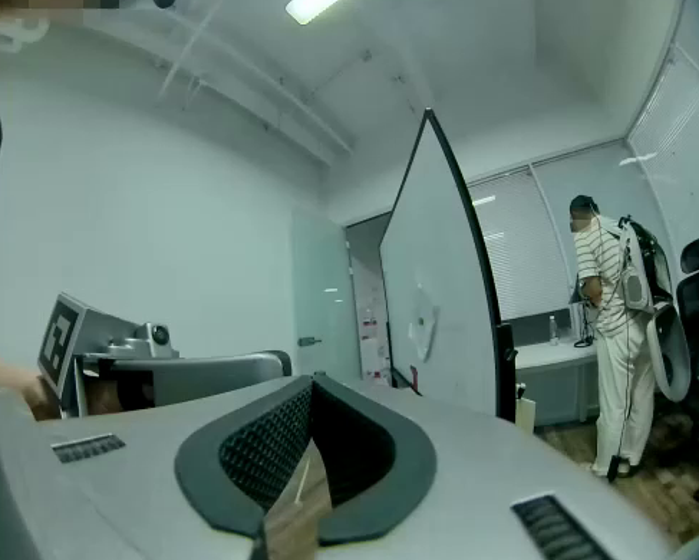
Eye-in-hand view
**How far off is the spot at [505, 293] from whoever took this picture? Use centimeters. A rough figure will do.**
It's about 178 cm away.

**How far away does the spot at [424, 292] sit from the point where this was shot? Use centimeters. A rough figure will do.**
Maybe 78 cm.

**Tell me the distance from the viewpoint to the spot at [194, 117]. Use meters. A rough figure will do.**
I'd say 1.32 m.

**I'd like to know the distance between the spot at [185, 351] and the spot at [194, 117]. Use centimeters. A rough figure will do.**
That's roughly 196 cm.

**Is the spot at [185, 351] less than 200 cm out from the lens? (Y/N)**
Y

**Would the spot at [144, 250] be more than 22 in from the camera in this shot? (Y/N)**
Y

